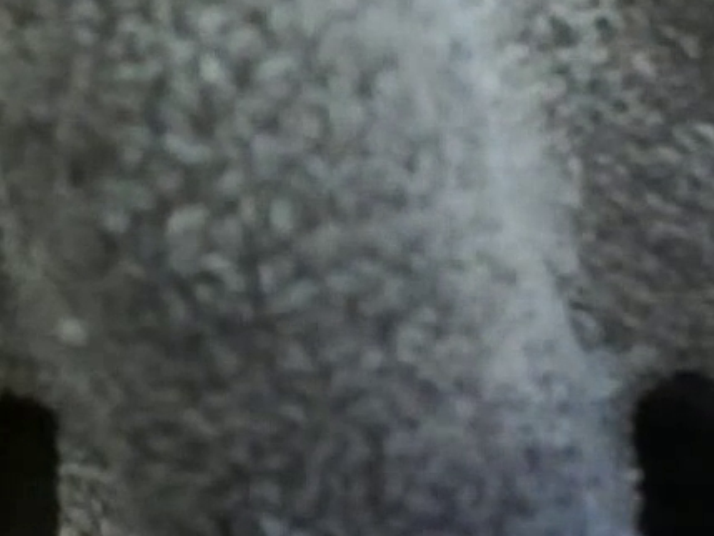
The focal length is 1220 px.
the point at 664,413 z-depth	5.2 inches
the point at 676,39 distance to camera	5.2 inches
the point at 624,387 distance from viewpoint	5.5 inches
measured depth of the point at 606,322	5.5 inches
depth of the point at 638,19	5.2 inches
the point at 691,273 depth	5.5 inches
